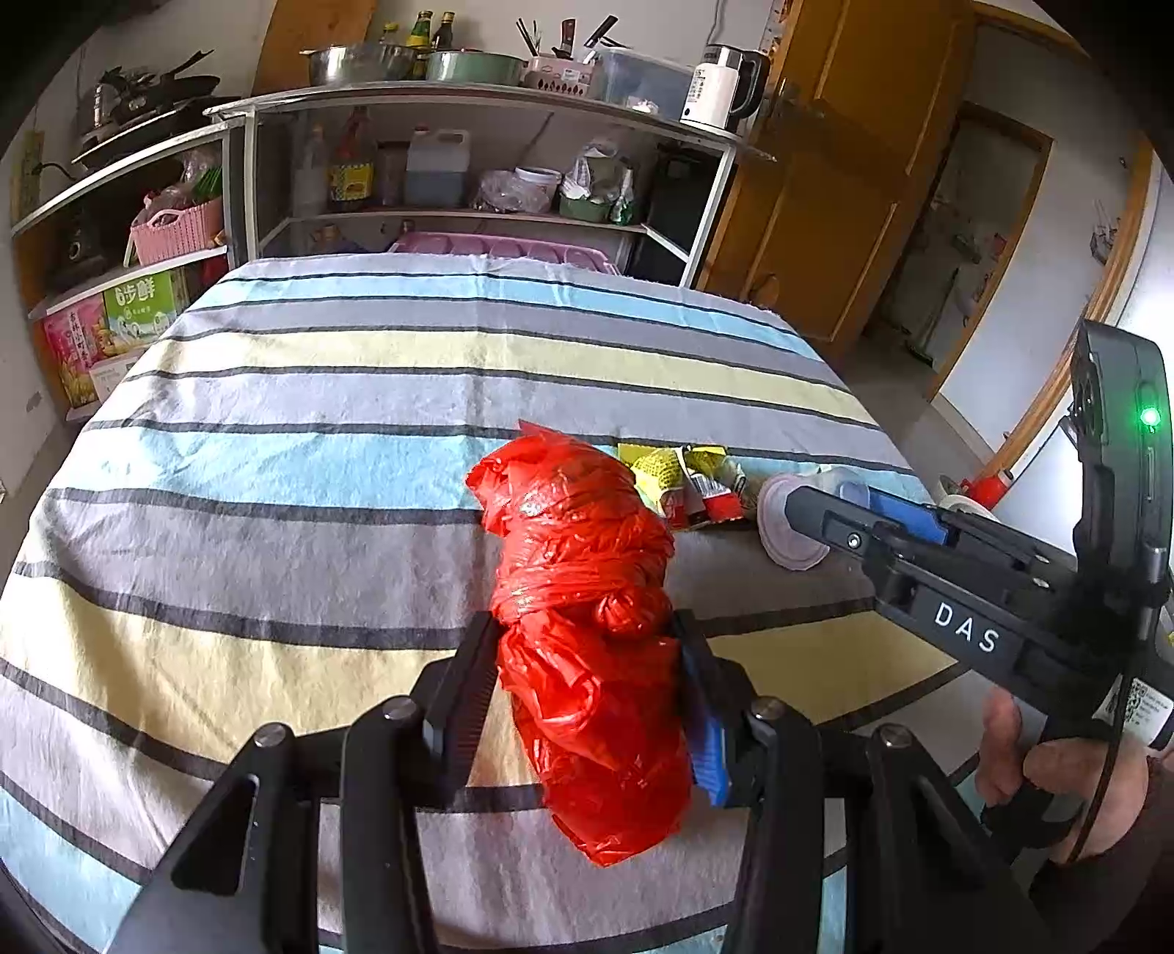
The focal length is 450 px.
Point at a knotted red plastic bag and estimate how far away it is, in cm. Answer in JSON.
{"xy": [588, 587], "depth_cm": 9.8}
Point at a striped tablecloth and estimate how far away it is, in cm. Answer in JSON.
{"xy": [367, 381], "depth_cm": 21.4}
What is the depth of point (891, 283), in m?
2.203
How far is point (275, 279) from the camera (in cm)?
28.2
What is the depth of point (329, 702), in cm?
11.2
